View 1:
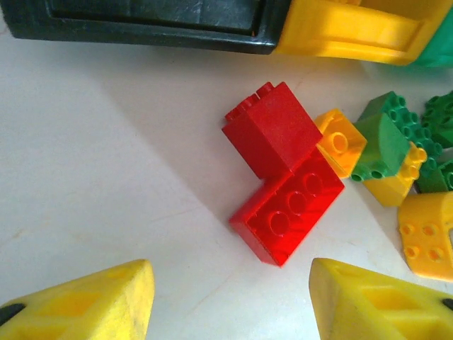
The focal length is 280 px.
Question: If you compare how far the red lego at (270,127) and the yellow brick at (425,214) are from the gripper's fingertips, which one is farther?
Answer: yellow brick

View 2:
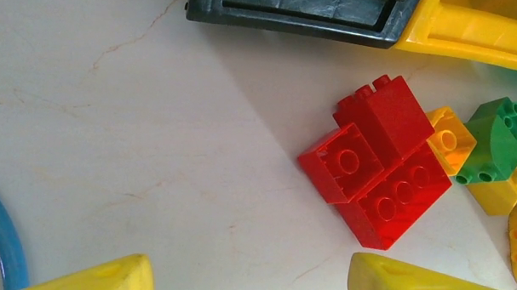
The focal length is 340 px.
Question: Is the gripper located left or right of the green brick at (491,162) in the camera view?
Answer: left

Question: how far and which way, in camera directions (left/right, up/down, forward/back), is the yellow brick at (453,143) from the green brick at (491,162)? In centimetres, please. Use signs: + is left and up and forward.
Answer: [2, 1, 0]

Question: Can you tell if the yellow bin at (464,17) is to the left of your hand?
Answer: No.

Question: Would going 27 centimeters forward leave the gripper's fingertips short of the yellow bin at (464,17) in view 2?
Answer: No.

